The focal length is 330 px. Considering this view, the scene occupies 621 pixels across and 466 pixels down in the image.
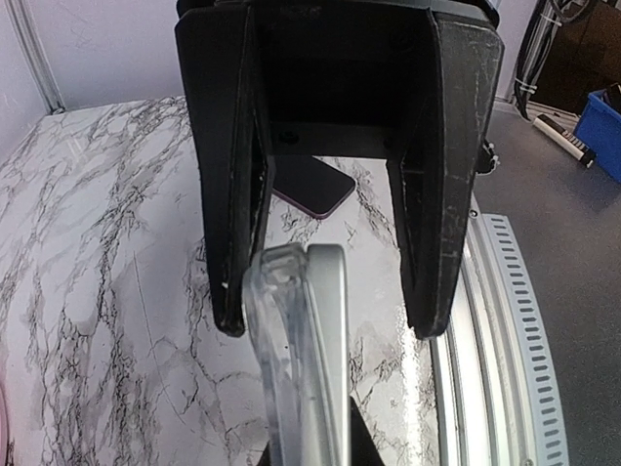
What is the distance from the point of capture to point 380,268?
0.309 m

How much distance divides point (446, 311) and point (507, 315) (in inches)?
10.82

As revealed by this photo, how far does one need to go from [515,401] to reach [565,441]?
73 millimetres

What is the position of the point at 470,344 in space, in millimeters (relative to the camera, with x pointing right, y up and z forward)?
(143, -100, 261)

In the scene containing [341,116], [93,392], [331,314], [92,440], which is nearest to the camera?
[331,314]

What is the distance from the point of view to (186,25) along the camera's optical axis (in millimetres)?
68

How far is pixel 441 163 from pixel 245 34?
0.054 m

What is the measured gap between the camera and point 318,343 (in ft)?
0.171

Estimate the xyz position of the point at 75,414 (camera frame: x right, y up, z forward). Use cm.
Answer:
(-20.8, -15.8, 20.9)

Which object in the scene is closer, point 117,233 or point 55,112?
point 117,233

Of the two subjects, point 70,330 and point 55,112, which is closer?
point 70,330

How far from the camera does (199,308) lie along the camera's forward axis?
281 mm

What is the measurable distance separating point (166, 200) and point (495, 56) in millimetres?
365

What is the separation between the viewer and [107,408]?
0.217 meters

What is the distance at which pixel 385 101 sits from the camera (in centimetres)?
10.5

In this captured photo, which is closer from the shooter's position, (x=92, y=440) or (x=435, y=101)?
(x=435, y=101)

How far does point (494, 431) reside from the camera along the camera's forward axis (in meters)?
0.210

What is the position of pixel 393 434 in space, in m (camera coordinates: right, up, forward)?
(0.063, -0.154, 0.215)

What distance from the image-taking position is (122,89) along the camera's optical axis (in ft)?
1.906

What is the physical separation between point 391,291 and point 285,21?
0.841ft

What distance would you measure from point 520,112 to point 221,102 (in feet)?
2.172

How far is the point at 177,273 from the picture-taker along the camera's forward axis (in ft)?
0.992

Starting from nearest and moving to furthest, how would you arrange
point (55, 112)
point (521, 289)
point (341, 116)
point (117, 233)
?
point (341, 116), point (521, 289), point (117, 233), point (55, 112)
